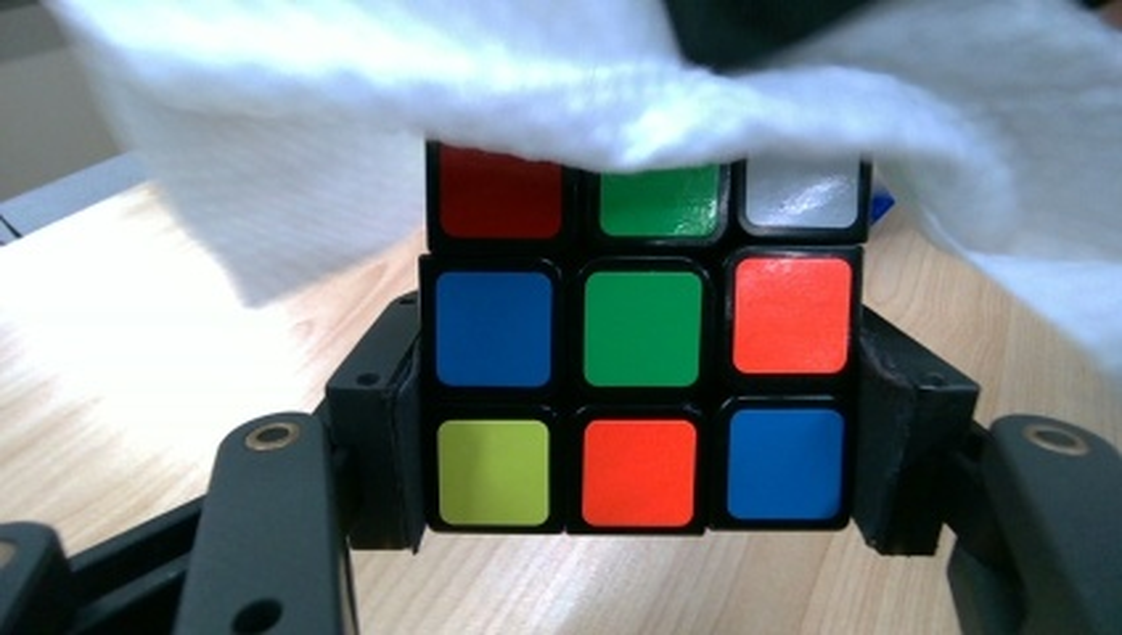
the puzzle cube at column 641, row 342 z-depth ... 8.1 cm
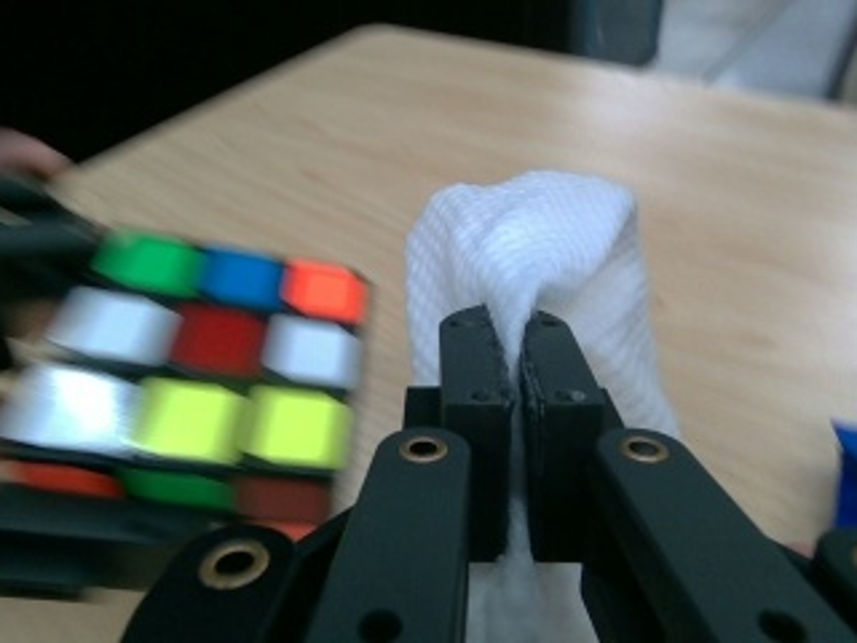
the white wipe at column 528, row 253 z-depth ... 11.5 cm
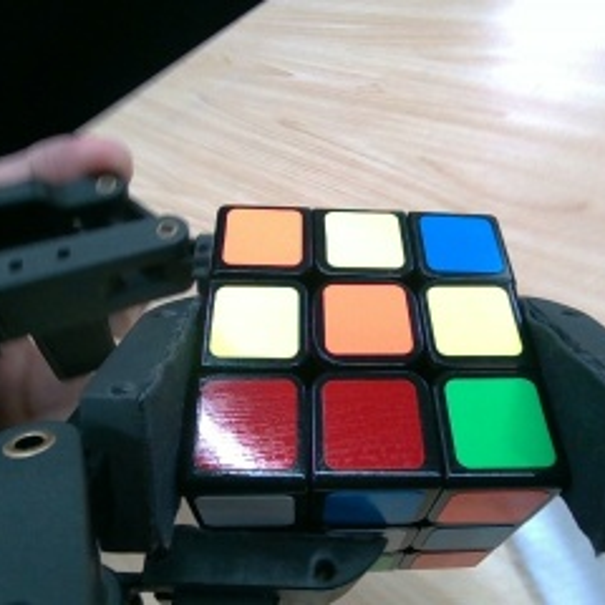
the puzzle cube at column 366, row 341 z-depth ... 8.7 cm
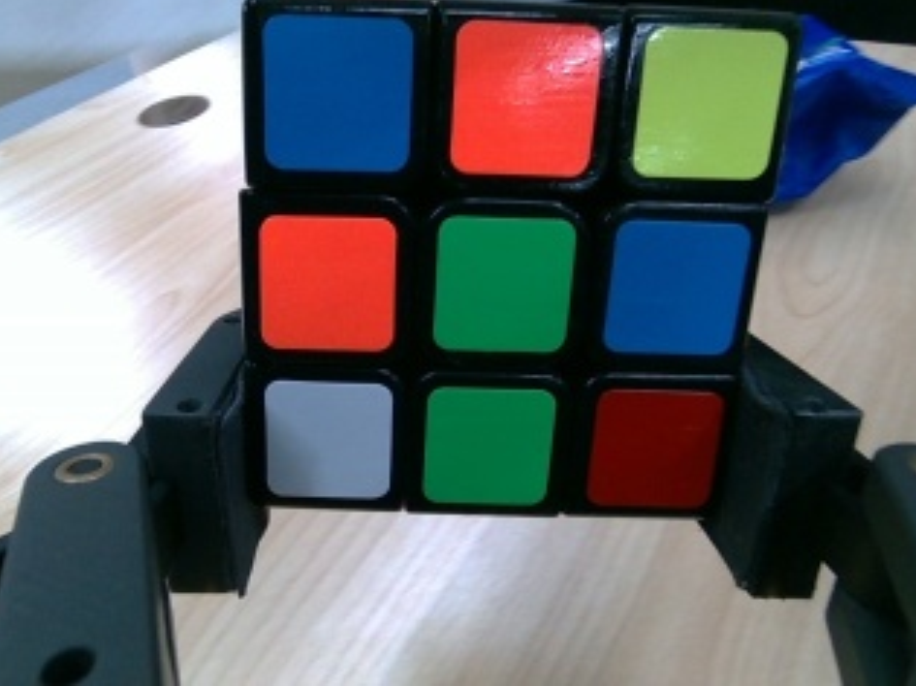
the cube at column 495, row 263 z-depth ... 7.8 cm
